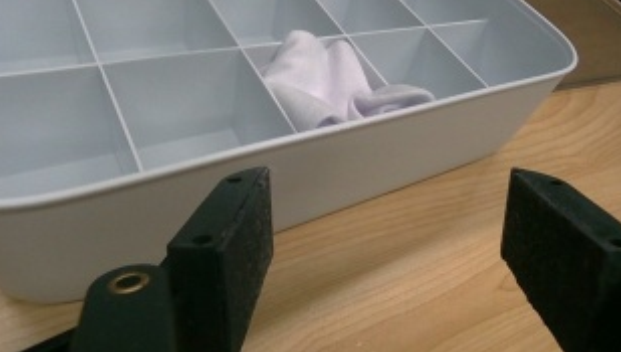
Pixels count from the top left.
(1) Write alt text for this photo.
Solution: A pale crumpled cloth sits in a light grey divided tray on a wooden surface, with black gripper fingers in front.
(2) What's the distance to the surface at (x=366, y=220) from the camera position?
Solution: 23.7 cm
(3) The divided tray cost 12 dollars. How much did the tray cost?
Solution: 12 dollars
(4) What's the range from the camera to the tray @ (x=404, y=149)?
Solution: 20.4 cm
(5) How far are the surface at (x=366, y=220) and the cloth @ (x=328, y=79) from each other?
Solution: 7.8 cm
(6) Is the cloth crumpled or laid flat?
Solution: Crumpled
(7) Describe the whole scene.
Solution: A light grey organizer tray with many compartments sits on a wood-grain surface. One pale, crumpled cloth is tucked into it, while the other visible compartments look empty. Two black gripper fingers are in the foreground.
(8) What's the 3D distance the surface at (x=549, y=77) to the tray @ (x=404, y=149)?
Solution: 8.9 cm
